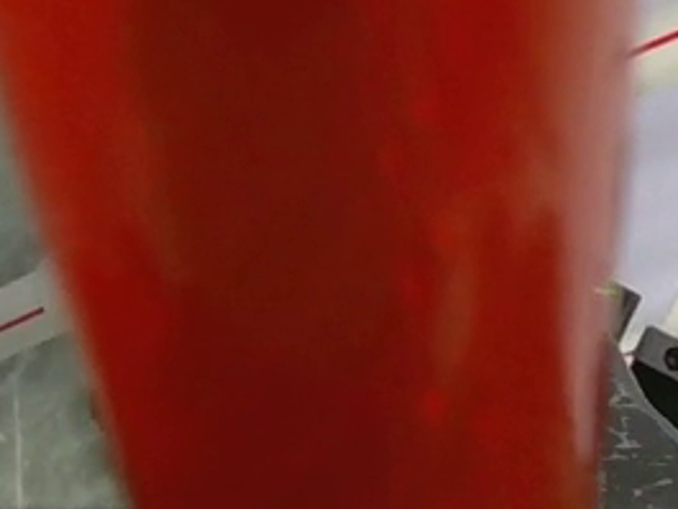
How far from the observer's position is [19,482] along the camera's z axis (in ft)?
1.834

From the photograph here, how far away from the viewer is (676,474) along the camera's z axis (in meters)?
0.084

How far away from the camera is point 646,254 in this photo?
0.867 m

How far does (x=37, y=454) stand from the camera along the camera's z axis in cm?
57.5
